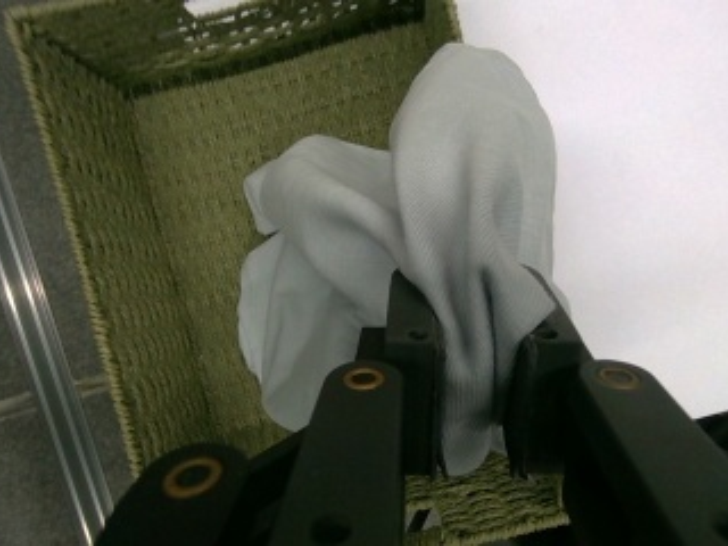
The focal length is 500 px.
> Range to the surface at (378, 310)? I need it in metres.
Around 0.135 metres.
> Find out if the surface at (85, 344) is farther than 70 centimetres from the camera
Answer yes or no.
Yes
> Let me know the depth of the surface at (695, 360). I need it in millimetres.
Estimated at 391 millimetres.
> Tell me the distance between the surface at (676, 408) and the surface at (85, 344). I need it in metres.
1.254 metres or so.
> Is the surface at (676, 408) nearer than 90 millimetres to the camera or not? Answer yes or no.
Yes
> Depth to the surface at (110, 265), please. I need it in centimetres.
33.4 centimetres or so.
